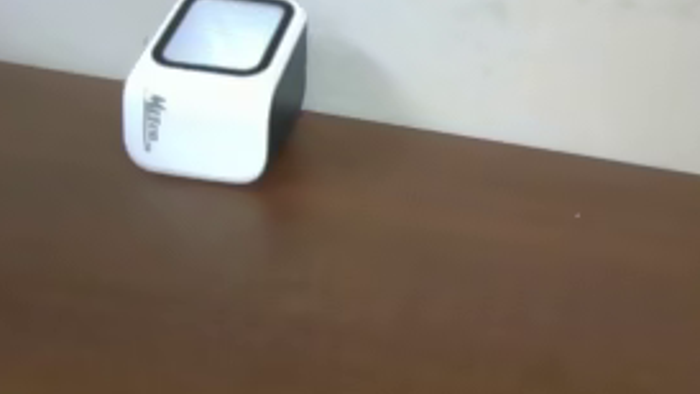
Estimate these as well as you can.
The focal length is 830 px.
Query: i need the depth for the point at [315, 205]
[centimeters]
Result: about 53.4 cm
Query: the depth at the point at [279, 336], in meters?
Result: about 0.412 m
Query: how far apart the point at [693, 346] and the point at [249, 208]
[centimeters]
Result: about 27.5 cm
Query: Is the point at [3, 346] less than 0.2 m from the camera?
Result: no
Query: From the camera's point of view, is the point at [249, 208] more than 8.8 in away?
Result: yes
